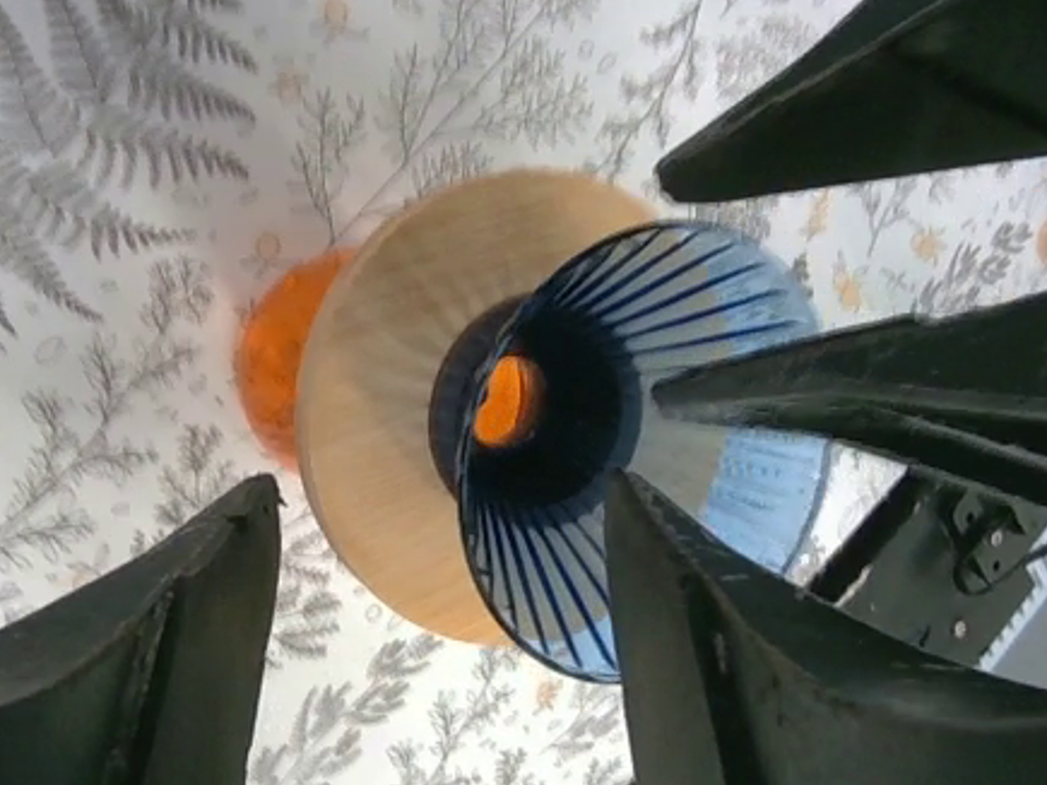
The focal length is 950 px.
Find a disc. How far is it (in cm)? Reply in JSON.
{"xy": [424, 297], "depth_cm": 21.8}
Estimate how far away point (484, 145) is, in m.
0.375
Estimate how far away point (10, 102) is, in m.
0.303
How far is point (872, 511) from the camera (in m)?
0.496
